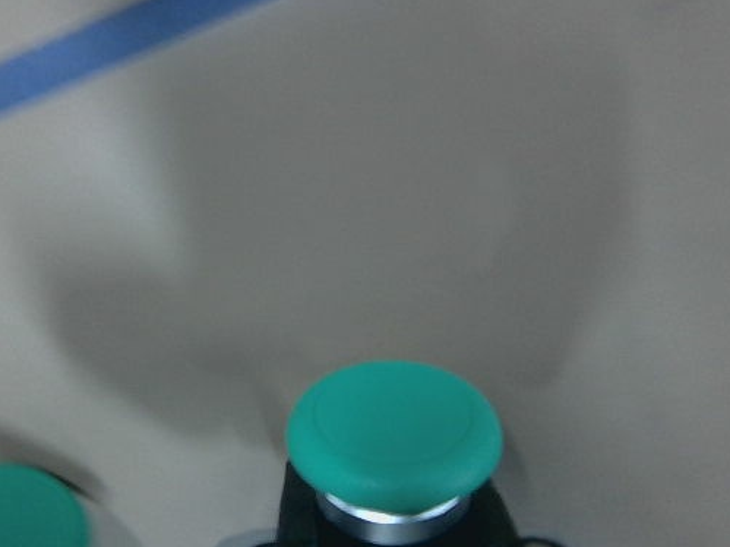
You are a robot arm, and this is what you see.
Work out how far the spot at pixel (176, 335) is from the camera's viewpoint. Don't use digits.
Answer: Seventeen centimetres
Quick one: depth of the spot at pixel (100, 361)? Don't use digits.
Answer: Seventeen centimetres
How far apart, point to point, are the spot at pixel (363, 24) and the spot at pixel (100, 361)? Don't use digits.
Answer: Ten centimetres
